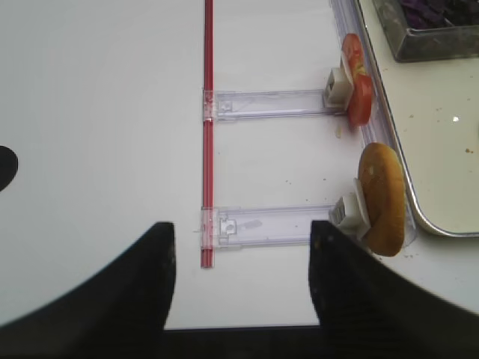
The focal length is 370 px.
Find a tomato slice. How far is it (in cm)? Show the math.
Location: (360, 105)
Edge pixels: (354, 34), (362, 124)
Apparent size = sqrt((362 - 354)^2 + (124 - 34)^2) = 90 px
Real size ≈ 9.1 cm
Distance = focal length * real size / apparent size = 370 * 9.1 / 90 = 37.4 cm
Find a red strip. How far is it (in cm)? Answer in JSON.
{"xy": [206, 241], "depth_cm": 33.2}
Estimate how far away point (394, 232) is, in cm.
25.7
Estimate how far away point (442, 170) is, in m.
0.361
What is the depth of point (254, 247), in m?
0.330
